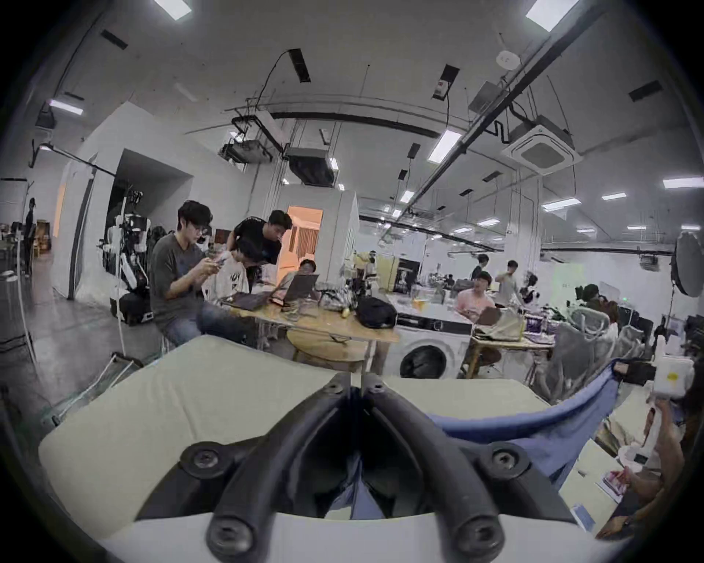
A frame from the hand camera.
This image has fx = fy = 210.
For point column 332, row 273 and point column 171, row 257, whose distance to the camera is larger? point column 332, row 273
Is point column 439, row 137 or is point column 339, row 269 the farther one from the camera? point column 339, row 269
Please report the distance between the lens and point column 238, row 274. 1.69m
I want to know how far point column 292, row 236 is from the camera. 6.03m
What depth would a depth sensor at the camera report for point column 192, row 205? 1.03m
Point column 192, row 205 from point column 171, row 257, distance? 0.36m
